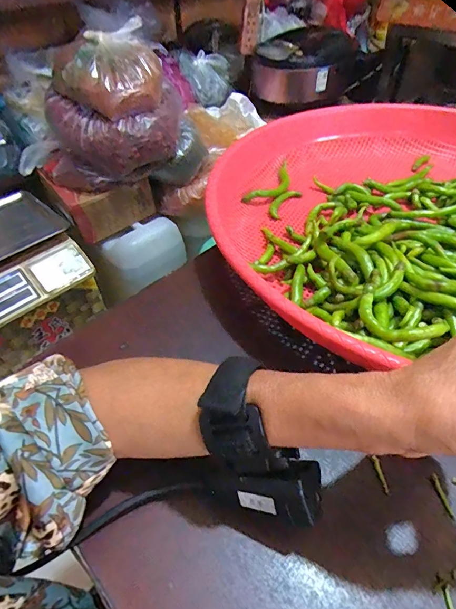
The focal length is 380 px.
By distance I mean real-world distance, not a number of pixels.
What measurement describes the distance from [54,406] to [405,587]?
0.781 feet

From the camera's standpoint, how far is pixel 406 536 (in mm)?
247

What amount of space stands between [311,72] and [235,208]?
3.077ft

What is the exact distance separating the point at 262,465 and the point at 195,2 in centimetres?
152.7

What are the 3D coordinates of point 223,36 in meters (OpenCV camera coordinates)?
(-0.017, -0.967, 1.378)

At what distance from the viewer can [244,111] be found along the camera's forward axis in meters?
1.17

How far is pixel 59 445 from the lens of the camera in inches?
8.39

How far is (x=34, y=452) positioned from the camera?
0.666 feet

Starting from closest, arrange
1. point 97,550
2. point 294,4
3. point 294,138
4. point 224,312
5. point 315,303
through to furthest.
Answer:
1. point 97,550
2. point 315,303
3. point 224,312
4. point 294,138
5. point 294,4

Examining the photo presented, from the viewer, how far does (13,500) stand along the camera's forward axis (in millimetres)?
207

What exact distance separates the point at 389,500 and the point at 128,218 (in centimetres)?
92.5

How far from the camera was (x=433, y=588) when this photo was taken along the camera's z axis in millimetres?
227

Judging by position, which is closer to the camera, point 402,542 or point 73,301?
point 402,542

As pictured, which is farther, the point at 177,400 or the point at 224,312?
the point at 224,312

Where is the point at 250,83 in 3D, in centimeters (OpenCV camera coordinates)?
(7.9, -78.5, 135.2)

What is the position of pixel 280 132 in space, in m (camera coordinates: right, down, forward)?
(0.076, -0.250, 0.554)

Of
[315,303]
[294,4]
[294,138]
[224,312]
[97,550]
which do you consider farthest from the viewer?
[294,4]

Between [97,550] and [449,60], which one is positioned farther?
[449,60]

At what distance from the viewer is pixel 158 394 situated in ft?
0.73

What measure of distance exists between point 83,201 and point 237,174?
0.56 meters

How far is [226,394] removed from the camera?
0.20 m

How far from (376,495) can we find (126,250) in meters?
0.85

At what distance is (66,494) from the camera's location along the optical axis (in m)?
0.21
